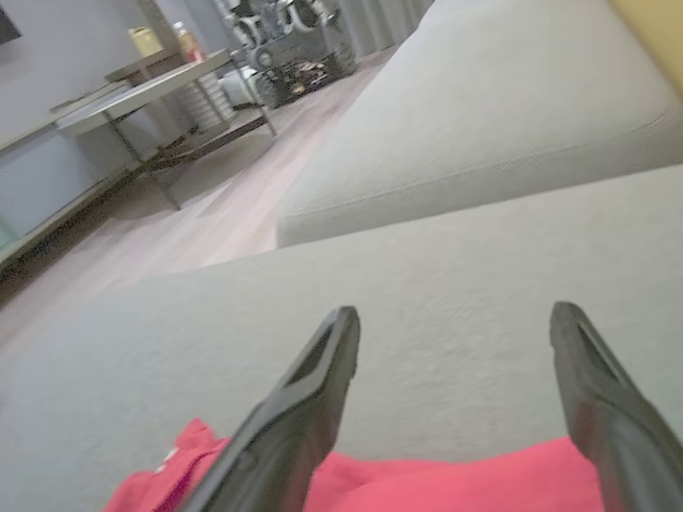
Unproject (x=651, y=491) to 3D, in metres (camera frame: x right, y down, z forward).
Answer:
(0.041, 0.032, 0.055)

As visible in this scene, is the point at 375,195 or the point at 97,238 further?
the point at 97,238

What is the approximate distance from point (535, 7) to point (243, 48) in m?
2.908

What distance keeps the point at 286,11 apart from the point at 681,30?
3.144m

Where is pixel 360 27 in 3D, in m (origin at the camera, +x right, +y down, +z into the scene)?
(0.150, -1.654, 3.563)

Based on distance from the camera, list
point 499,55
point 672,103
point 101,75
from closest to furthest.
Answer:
point 672,103, point 499,55, point 101,75

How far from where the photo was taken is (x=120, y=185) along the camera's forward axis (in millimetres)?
3073

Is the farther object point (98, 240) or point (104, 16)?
point (104, 16)

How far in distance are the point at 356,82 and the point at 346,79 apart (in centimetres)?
25.2

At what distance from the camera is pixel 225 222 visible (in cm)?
184.0

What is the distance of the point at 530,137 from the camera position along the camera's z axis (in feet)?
1.684

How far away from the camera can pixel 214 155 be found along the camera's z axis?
2835 millimetres

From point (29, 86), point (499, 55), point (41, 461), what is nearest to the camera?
point (41, 461)

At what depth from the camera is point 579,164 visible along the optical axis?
18.86 inches

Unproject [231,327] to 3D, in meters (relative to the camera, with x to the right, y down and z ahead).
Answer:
(-0.080, 0.055, 0.383)

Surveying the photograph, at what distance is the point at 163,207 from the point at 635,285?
2.341 meters

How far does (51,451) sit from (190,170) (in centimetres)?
255.7

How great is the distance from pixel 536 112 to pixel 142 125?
2.791m

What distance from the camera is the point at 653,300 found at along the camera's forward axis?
206 mm

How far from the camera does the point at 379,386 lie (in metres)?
0.249

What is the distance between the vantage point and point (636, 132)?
46.0cm

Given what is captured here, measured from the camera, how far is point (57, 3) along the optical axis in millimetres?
2994
